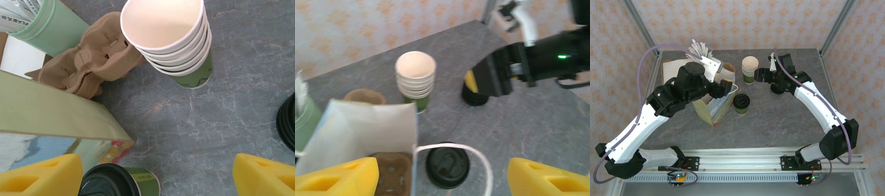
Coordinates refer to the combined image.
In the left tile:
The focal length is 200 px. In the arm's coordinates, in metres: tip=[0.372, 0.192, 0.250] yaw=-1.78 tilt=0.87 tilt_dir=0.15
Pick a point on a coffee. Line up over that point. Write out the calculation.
Coffee: pixel (115, 190)
Going straight down, the gripper lands at: (217, 160)
Gap right in the image: about -0.094 m
Gap up in the image: about -0.030 m
Image right, in the arm's axes = (cos(yaw), sin(yaw)) = (cos(-1.78), sin(-1.78)) = (-0.208, -0.978)
Image up, in the arm's axes = (-sin(yaw), cos(yaw)) = (0.978, -0.208)
Move = gap right * image right + gap up * image up = -0.094 * (-0.208, -0.978) + (-0.030) * (0.978, -0.208) = (-0.010, 0.098) m
Goal = tip + move = (0.372, 0.192) + (-0.010, 0.098) = (0.362, 0.290) m
Length of the move = sqrt((-0.010)^2 + 0.098^2) = 0.099 m
Lined up to begin with (within 0.02 m)? 0.099 >= 0.02, so no
